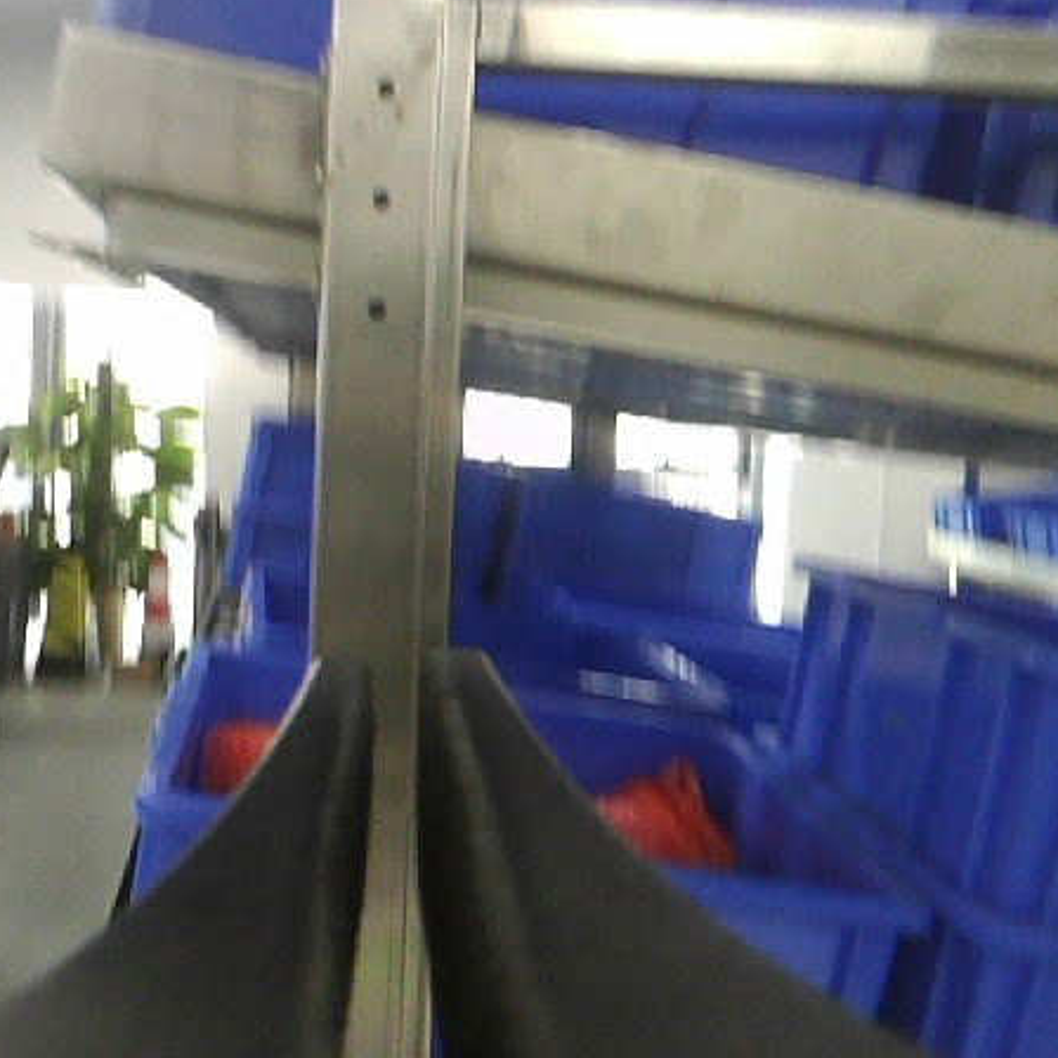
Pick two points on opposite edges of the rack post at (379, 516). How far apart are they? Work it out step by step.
True span: about 6.5 cm
Endpoints: (314, 514), (451, 519)
Span in pixels = sqrt((451 - 314)^2 + (519 - 514)^2) = 137 px
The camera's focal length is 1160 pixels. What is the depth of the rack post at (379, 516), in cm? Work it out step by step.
Depth = focal length * true span / span in pixels = 1160 * 6.5 / 137 = 55.0 cm
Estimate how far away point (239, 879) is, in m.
0.075
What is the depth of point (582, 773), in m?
1.087
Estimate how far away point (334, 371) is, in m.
0.544
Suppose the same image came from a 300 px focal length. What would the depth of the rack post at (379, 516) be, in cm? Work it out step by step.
Depth = focal length * true span / span in pixels = 300 * 6.5 / 137 = 14.2 cm
